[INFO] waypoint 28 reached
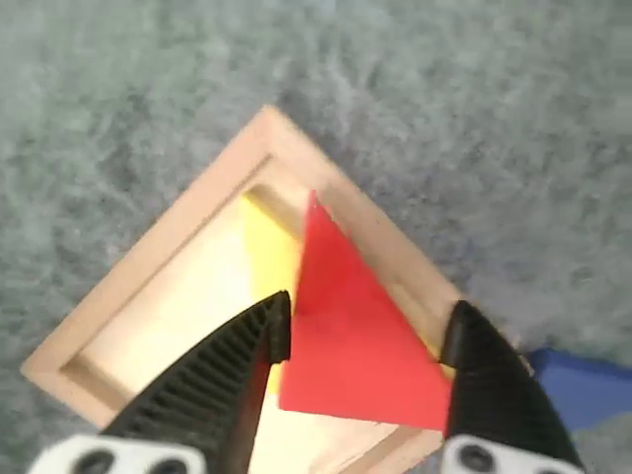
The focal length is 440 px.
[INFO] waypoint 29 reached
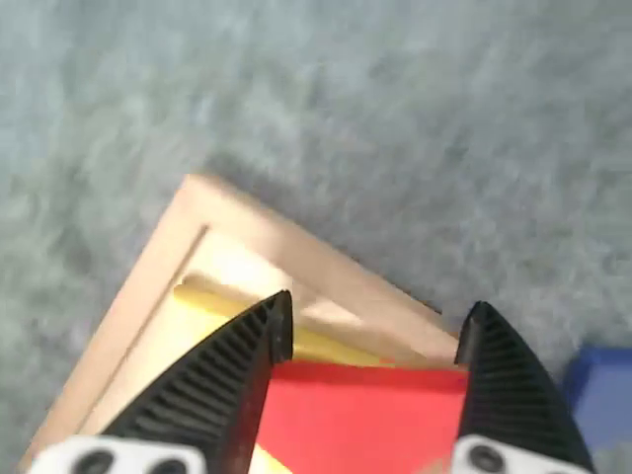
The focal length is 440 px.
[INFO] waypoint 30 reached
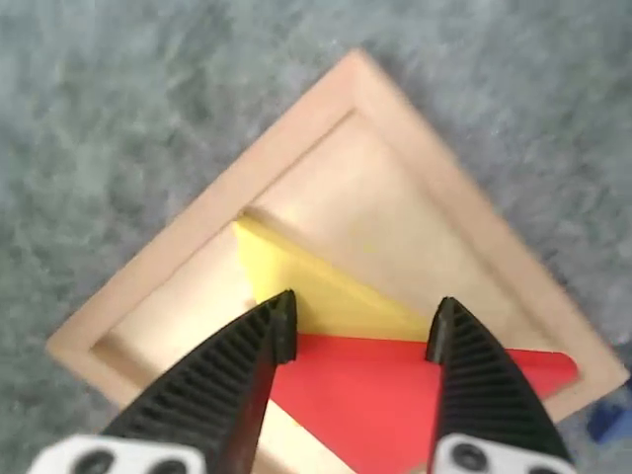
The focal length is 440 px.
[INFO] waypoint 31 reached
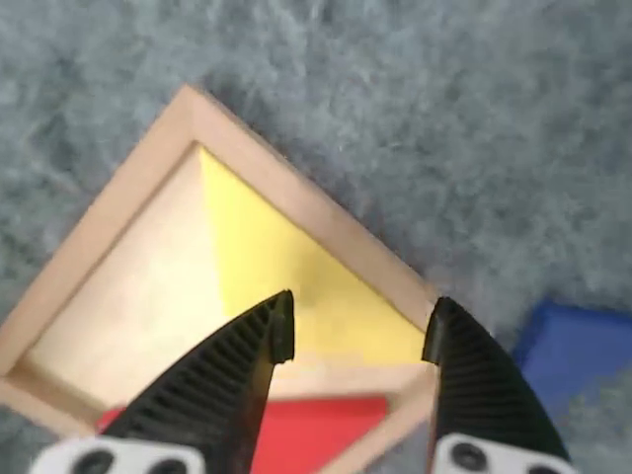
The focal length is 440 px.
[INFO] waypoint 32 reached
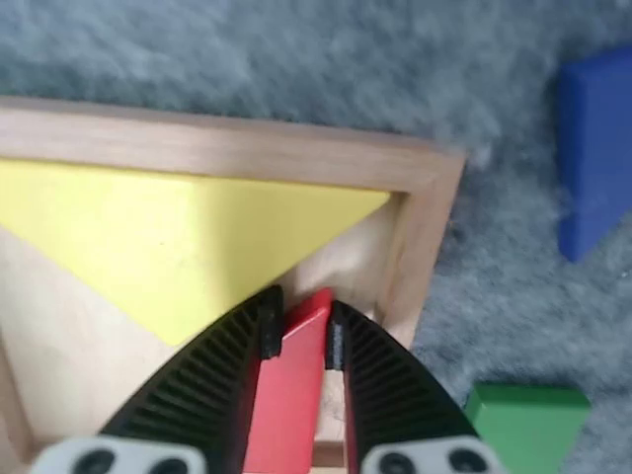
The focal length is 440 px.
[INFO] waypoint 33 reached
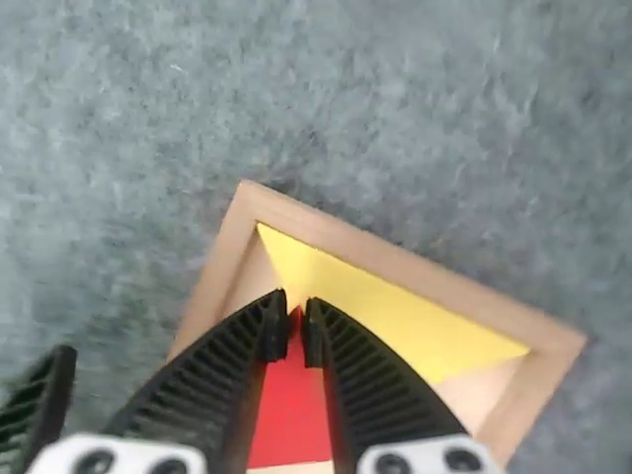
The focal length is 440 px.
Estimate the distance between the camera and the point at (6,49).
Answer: It's 5.5 in away.
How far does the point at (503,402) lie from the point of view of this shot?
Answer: It's about 6.0 in away.
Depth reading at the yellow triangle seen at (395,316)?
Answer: 5.6 in, roughly.
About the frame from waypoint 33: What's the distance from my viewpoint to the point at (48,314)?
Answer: Estimated at 6.2 in.
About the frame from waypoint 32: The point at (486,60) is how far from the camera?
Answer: The camera is 3.5 in from the point at (486,60).
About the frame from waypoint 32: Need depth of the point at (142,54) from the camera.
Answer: The point at (142,54) sits about 3.4 in away.
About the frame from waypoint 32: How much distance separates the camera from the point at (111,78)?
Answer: It's about 3.5 in away.
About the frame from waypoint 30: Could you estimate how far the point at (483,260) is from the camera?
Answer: That's 4.7 in.
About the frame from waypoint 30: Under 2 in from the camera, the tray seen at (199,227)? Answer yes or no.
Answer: No.
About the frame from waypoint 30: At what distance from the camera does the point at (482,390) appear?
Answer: 3.5 in from the camera.
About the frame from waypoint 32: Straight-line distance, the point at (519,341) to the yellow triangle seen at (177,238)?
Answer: I'd say 3.9 in.
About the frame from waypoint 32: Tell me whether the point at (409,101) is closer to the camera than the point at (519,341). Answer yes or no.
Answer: Yes.
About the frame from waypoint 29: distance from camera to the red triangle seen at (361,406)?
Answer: The red triangle seen at (361,406) sits about 4.8 in away.
